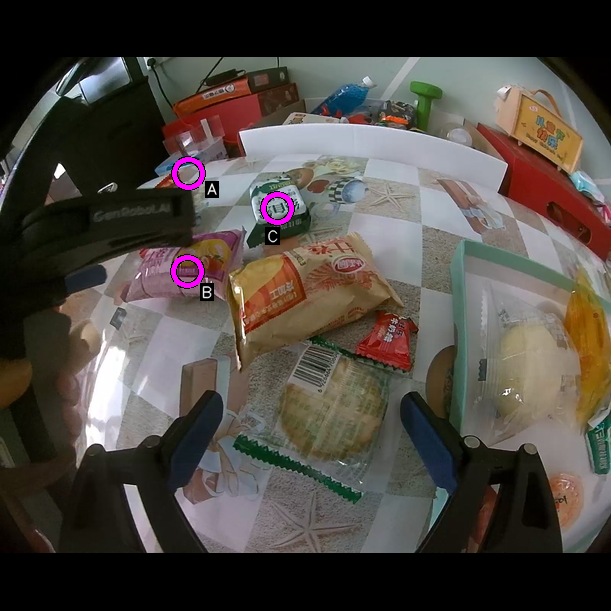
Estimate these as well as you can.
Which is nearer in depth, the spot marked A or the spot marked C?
The spot marked C
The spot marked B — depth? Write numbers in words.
Fourteen centimetres
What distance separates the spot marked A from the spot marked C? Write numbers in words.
Twenty-five centimetres
